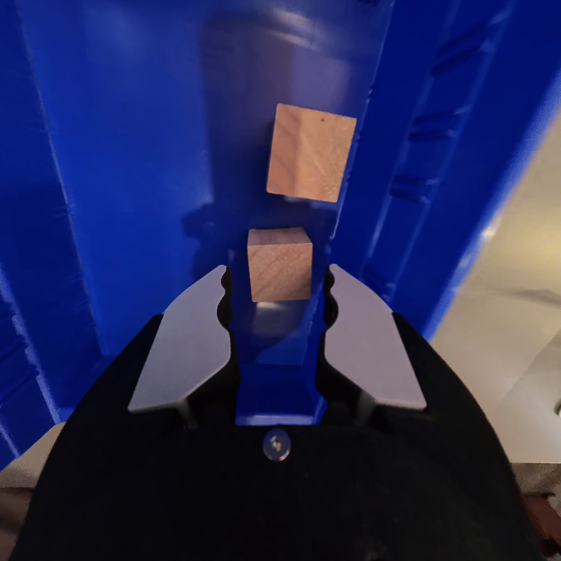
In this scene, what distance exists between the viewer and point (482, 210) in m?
0.075

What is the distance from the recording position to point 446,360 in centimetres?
25.0

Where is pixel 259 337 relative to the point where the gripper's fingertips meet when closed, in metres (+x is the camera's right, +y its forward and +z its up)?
(-0.018, 0.069, -0.058)

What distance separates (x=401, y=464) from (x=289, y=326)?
0.541 ft

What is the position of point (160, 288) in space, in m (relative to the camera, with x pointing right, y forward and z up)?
(-0.094, 0.185, -0.007)

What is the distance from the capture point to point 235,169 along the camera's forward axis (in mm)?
152

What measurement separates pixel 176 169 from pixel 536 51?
16.0cm

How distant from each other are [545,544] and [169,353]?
339.7 cm

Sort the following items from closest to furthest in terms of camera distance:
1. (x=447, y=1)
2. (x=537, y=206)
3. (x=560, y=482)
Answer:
1. (x=447, y=1)
2. (x=537, y=206)
3. (x=560, y=482)

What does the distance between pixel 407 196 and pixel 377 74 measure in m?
0.082

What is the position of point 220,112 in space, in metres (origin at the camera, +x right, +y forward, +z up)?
(-0.035, 0.137, 0.098)

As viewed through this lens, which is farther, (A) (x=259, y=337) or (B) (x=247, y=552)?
(A) (x=259, y=337)

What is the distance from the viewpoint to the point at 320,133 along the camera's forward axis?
0.367 feet

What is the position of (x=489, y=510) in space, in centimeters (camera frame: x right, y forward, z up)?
(3.9, 4.4, -4.3)

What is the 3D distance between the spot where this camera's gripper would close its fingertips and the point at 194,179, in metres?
0.081

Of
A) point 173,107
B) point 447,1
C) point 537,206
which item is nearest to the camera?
point 447,1

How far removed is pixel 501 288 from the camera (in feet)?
0.701

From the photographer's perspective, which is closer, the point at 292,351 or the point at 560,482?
the point at 292,351

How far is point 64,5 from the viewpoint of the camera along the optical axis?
114 millimetres

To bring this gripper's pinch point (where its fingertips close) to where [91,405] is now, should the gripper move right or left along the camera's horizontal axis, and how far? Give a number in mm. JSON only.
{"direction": "left", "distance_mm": 48}

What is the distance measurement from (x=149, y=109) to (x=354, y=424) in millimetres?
182

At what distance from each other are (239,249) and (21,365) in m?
0.149

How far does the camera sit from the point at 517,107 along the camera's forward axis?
0.067m

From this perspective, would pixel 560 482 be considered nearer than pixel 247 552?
No

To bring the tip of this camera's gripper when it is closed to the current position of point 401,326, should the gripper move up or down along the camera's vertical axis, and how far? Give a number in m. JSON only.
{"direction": "down", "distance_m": 0.023}

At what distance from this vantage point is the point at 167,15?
0.118 meters

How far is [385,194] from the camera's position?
0.396ft
